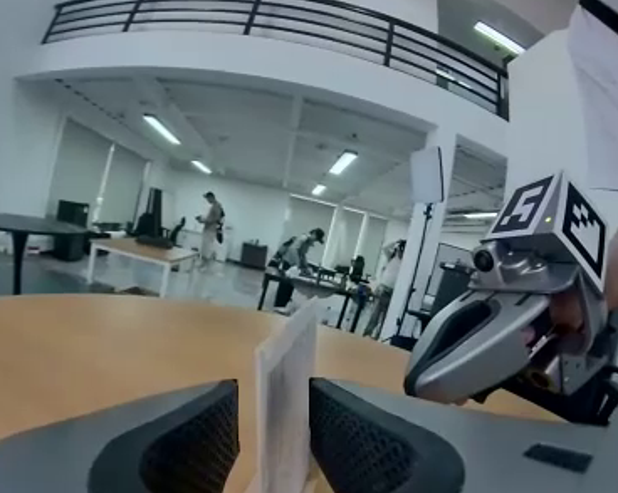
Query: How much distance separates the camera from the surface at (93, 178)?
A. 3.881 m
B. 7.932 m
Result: A
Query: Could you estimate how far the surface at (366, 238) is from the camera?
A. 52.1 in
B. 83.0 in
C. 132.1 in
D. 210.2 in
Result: D
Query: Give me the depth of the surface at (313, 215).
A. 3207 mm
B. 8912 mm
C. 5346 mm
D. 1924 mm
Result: C
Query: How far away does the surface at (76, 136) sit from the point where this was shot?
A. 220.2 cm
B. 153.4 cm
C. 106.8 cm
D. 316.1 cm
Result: D
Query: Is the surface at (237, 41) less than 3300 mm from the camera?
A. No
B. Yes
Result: B
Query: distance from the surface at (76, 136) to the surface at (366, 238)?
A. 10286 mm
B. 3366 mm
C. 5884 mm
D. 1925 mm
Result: C
